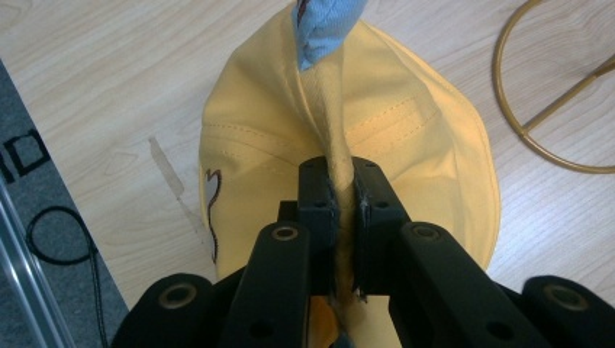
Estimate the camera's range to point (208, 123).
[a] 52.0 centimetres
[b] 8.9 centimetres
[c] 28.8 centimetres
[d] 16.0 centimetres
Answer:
[d]
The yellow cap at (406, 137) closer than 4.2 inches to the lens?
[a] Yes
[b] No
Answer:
[b]
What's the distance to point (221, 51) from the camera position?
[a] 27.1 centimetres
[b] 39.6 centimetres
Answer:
[a]
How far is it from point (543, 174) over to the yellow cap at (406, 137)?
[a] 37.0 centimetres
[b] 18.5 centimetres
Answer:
[b]
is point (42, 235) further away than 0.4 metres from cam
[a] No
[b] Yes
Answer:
[b]
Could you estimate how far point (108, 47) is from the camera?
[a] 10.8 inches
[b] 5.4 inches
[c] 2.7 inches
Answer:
[a]
